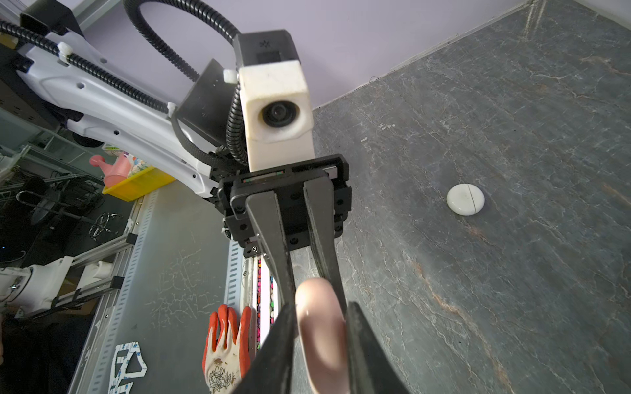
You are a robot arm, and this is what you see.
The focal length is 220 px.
Say whether the white charging case at [465, 199] is left of the gripper. True or false?
False.

How far is the white charging case at [465, 199] in front of your fingers, counting only the direction they point in inches?
9

